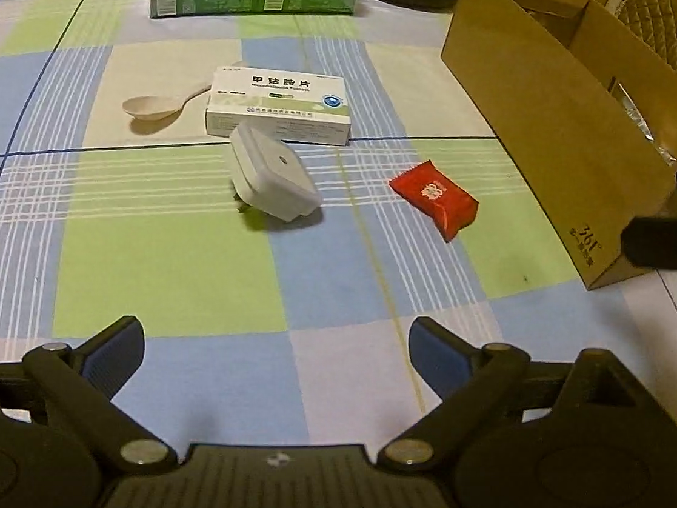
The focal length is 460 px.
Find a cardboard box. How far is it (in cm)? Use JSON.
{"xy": [536, 54], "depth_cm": 33.3}
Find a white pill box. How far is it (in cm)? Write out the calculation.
Location: (294, 106)
Edges: (208, 99), (349, 110)
Size in pixels = sqrt((349 - 208)^2 + (110 - 99)^2) = 141 px
Physical size: about 11.8 cm
Depth = focal length * physical size / size in pixels = 460 * 11.8 / 141 = 38.5 cm
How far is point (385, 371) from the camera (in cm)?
27.4
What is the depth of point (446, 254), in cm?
33.6
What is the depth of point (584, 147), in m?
0.305
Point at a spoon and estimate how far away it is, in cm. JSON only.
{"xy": [150, 106], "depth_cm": 36.6}
